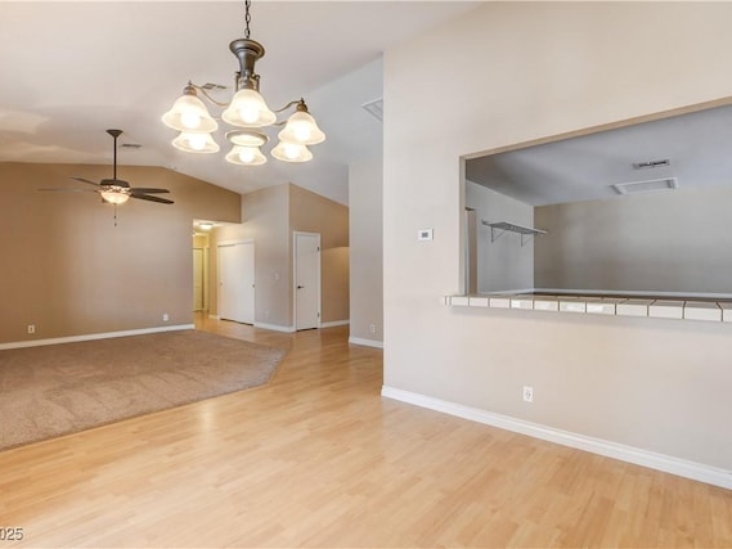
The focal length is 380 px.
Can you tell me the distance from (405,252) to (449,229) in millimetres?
491

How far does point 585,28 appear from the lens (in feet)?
8.44

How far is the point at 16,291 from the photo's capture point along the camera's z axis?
6055 mm

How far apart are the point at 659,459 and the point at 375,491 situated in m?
1.78

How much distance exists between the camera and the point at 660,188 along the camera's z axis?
191 inches

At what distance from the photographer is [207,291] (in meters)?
10.5

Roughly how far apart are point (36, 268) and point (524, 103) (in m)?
7.52

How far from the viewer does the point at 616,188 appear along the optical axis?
15.9 feet

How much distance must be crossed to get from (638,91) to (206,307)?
10647mm

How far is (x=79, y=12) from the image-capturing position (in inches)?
103

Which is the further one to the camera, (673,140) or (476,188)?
(476,188)

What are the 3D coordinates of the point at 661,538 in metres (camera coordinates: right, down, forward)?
(1.37, 1.22, 1.78)

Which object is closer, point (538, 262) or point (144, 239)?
point (538, 262)

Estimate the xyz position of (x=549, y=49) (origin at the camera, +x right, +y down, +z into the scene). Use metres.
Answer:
(1.31, -1.60, 2.73)

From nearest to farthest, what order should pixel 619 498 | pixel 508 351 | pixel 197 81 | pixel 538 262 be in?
1. pixel 619 498
2. pixel 508 351
3. pixel 197 81
4. pixel 538 262

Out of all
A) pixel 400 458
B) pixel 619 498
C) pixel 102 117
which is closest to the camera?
pixel 619 498

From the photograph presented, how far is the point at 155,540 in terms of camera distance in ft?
5.72

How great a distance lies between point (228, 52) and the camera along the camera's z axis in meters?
3.28

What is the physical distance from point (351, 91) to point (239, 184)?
14.7 ft

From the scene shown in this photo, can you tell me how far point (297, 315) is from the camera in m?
7.69

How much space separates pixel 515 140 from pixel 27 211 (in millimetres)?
7404

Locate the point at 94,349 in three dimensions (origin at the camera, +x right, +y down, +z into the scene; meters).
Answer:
(-4.29, 1.18, 5.97)

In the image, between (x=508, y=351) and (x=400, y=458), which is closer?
(x=400, y=458)
